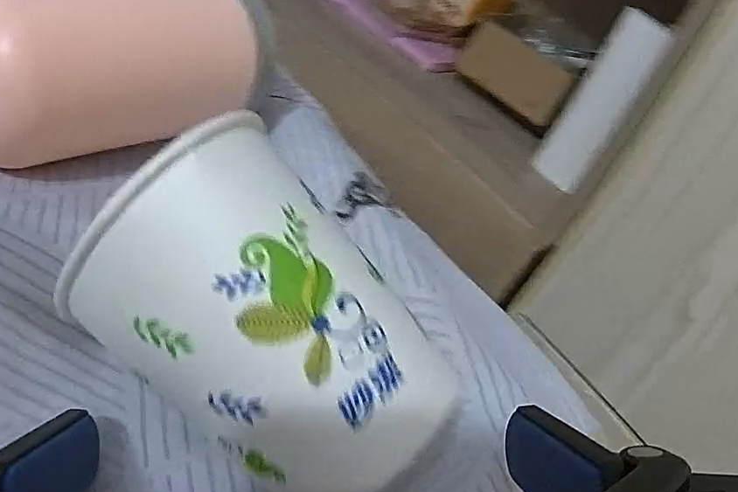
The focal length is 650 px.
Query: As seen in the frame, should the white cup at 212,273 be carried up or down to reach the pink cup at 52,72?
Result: up
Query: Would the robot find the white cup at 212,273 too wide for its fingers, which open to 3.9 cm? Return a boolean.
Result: true
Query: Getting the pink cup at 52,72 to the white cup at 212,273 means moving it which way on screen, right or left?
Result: right
